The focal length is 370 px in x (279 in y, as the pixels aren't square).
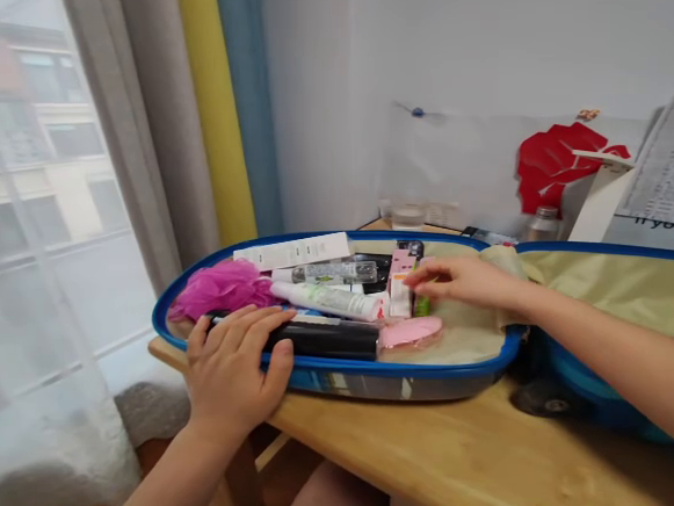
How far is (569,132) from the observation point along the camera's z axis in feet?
1.980

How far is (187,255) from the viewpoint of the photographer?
814mm

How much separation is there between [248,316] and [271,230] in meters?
0.562

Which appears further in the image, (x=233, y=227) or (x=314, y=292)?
(x=233, y=227)

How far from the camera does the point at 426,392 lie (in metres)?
0.367

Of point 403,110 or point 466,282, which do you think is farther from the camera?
point 403,110

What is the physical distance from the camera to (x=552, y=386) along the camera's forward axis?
364mm

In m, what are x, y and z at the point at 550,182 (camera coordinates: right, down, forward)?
(0.438, -0.187, 0.679)

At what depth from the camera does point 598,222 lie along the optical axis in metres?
0.632

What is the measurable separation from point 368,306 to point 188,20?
616 millimetres

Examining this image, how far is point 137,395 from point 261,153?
92.3cm

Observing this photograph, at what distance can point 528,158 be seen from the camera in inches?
26.33

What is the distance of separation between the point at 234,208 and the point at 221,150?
16.3 cm

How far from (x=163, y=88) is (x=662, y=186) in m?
0.888

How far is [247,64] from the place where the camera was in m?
0.645

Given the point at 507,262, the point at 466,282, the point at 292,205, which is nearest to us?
the point at 466,282

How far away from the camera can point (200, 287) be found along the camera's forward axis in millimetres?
478

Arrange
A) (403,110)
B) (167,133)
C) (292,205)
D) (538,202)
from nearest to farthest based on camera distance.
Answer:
1. (167,133)
2. (538,202)
3. (403,110)
4. (292,205)

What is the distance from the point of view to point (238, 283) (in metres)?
0.480

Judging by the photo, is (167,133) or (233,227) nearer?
(167,133)

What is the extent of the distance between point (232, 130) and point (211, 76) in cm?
12.6

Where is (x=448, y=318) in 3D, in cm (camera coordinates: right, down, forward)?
(13.4, 10.2, 44.4)

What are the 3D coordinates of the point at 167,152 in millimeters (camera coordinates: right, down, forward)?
(-290, -233, 651)
